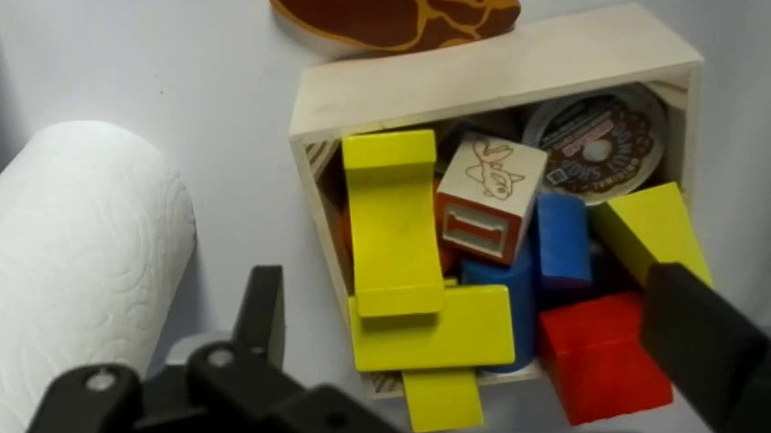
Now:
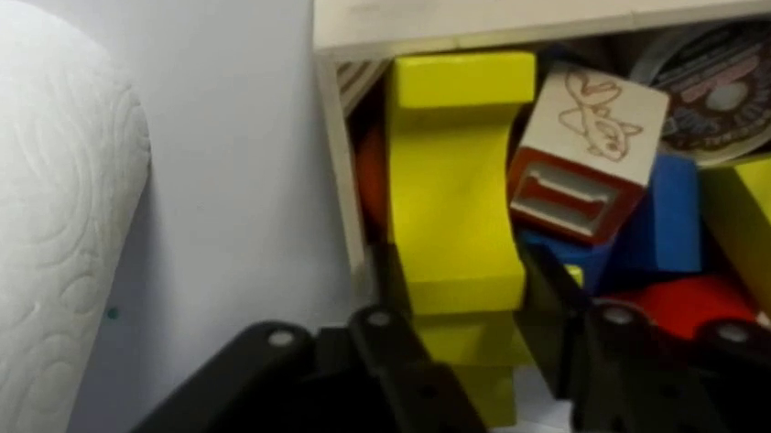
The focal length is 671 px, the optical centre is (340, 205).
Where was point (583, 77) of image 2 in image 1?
[486, 142]
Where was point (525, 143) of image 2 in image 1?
[439, 190]
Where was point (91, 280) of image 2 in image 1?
[147, 308]
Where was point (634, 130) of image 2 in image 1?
[518, 178]
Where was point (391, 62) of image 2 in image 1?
[340, 141]
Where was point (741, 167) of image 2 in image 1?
[611, 200]
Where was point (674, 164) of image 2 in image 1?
[561, 202]
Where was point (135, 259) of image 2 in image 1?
[189, 315]
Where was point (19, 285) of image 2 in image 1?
[97, 303]
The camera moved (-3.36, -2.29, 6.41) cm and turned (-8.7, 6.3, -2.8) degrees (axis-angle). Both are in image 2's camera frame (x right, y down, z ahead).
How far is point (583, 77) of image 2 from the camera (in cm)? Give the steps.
In image 1: (486, 142)
Lens distortion: small
Without the rotation = (486, 142) rotated by (8.7, -6.3, 2.8) degrees = (418, 45)
Parallax in x = 418 - 583 = -165 px
Pixels from centre = 418 - 340 = 78 px
Depth = (focal length · move right - pixels from centre · move ahead) / parallax = (671 · (-3.36) - 78 · 6.41) / (-165) = (-2254.56 - 499.98) / (-165) = -2754.54 / (-165) = 16.7 cm
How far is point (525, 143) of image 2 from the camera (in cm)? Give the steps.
In image 1: (439, 190)
Lens distortion: small
Without the rotation = (439, 190) rotated by (8.7, -6.3, 2.8) degrees = (368, 91)
Parallax in x = 368 - 525 = -157 px
Pixels from centre = 368 - 340 = 28 px
Depth = (focal length · move right - pixels from centre · move ahead) / parallax = (671 · (-3.36) - 28 · 6.41) / (-157) = (-2254.56 - 179.48) / (-157) = -2434.04 / (-157) = 15.5 cm
